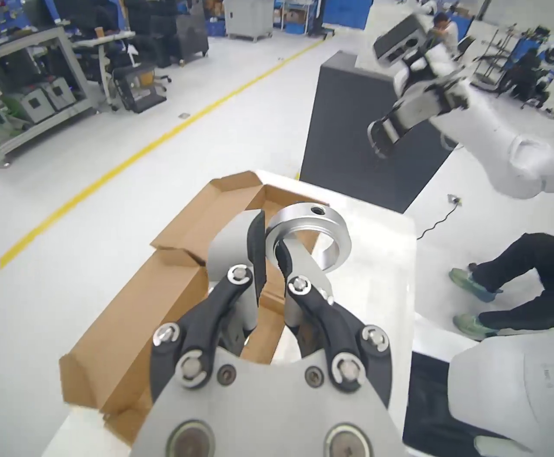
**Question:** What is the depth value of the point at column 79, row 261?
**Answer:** approximately 1.29 metres

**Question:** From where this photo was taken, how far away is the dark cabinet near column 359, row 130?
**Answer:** approximately 1.07 metres

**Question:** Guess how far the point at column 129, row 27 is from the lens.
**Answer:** approximately 2.56 metres

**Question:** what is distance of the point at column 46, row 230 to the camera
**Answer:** approximately 1.41 metres

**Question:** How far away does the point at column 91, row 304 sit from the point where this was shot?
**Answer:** approximately 1.15 metres

